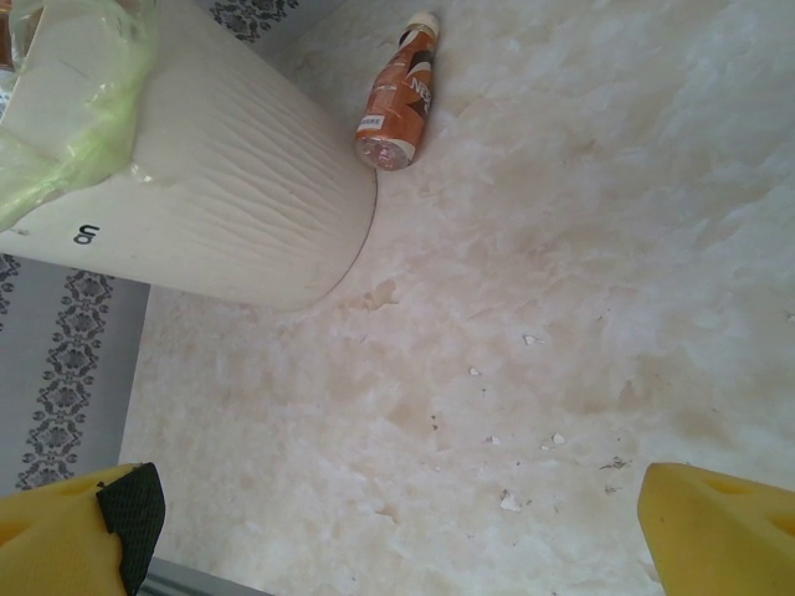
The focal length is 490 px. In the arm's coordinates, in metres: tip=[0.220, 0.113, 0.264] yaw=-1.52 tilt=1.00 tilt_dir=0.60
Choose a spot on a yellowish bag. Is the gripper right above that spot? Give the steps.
Yellowish bag: pixel (114, 122)
Spot straight below the gripper: (680, 480)
Error right in the image ≈ -0.226 m
Error up in the image ≈ 0.212 m
Image right, in the arm's axes = (cos(yaw), sin(yaw)) = (cos(-1.52), sin(-1.52)) = (0.051, -0.999)
Image up, in the arm's axes = (-sin(yaw), cos(yaw)) = (0.999, 0.051)
Move = error right · image right + error up · image up = -0.226 · (0.051, -0.999) + 0.212 · (0.999, 0.051) = (0.200, 0.237) m
New position = tip + move = (0.220, 0.113) + (0.200, 0.237) = (0.420, 0.350) m
Distance to move = √(0.200² + 0.237²) = 0.310 m
Lined up (within 0.02 m)? 0.310 ≥ 0.02, so no
